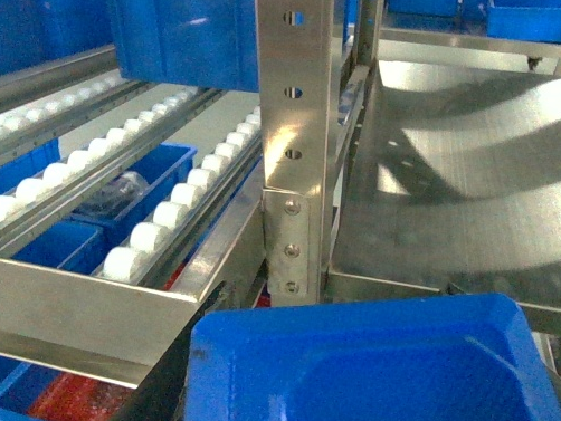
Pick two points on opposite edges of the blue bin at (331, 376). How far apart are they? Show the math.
Physical span ≈ 4.8 cm
Opposite edges: (189, 376), (547, 376)
Span in the image = 547 - 189 = 358 px
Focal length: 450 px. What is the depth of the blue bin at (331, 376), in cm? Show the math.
Depth = focal length * physical span / span in the image = 450 * 4.8 / 358 = 6.0 cm
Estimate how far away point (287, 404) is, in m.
0.057
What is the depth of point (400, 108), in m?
0.769
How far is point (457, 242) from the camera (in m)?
0.481
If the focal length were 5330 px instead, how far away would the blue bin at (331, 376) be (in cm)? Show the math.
Depth = focal length * physical span / span in the image = 5330 * 4.8 / 358 = 71.5 cm
